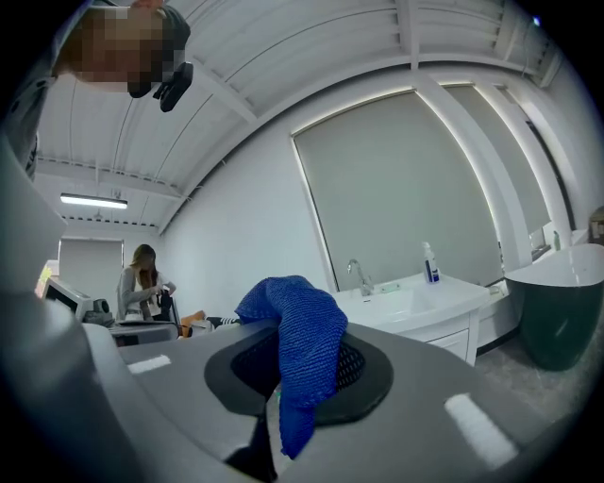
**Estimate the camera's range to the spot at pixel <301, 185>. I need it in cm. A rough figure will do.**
~121 centimeters

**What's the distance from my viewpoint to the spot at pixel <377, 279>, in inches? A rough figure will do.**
~41 inches

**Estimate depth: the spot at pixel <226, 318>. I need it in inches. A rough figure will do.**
~63 inches

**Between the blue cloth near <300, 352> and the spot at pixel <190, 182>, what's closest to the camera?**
the blue cloth near <300, 352>

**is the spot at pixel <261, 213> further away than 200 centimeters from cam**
no

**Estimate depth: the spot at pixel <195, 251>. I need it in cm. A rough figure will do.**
~197 centimeters

